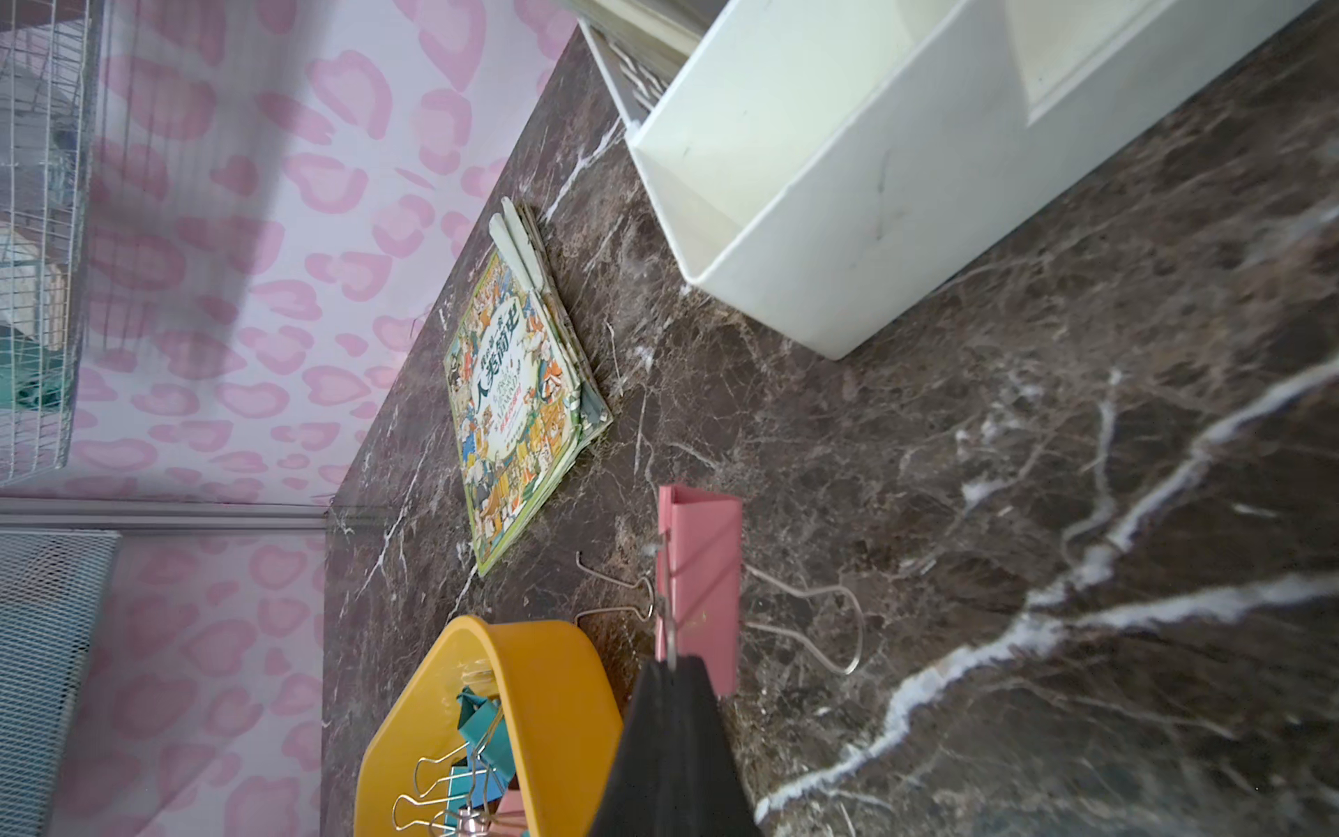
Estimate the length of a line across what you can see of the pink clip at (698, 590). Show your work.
Actual size ≈ 1.7 cm
Endpoints: (655, 589), (740, 592)
Size in the image = √((740 - 655)² + (592 - 589)²) = 85 px
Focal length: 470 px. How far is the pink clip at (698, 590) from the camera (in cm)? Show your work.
Depth = focal length · actual size / size in the image = 470 · 1.7 / 85 = 9.4 cm
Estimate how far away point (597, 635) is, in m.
0.271
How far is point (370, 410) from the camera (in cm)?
67.6
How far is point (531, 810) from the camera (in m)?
0.179
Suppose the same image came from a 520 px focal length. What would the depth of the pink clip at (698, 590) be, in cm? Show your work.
Depth = focal length · actual size / size in the image = 520 · 1.7 / 85 = 10.4 cm
